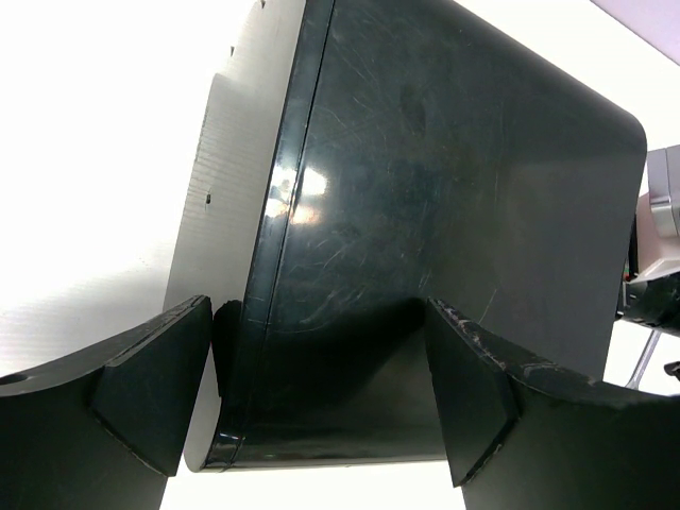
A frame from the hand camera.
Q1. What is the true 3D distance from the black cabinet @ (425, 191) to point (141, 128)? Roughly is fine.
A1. 208 millimeters

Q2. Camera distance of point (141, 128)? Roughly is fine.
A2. 269 millimeters

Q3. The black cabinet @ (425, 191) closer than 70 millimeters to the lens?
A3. no

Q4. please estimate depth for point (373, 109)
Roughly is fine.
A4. 136 millimeters

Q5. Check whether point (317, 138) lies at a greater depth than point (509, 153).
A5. no

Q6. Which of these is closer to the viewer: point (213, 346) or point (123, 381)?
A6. point (123, 381)

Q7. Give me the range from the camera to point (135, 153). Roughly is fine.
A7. 269 millimeters

